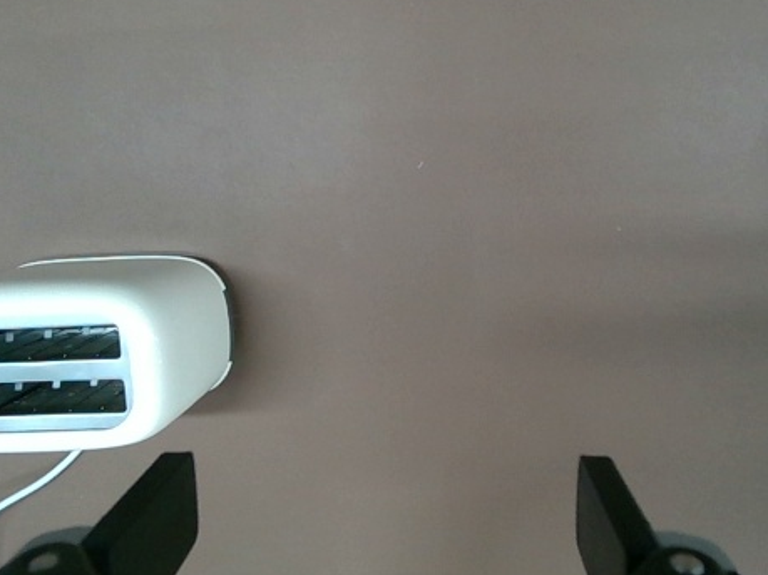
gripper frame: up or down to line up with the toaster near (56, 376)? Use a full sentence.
In gripper coordinates, the vertical direction toward the toaster near (56, 376) is down.
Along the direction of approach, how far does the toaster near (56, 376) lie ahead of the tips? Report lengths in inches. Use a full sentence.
The approach-axis offset between the TCP and the toaster near (56, 376) is 13.1 in.
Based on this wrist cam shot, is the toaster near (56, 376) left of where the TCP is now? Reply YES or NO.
YES
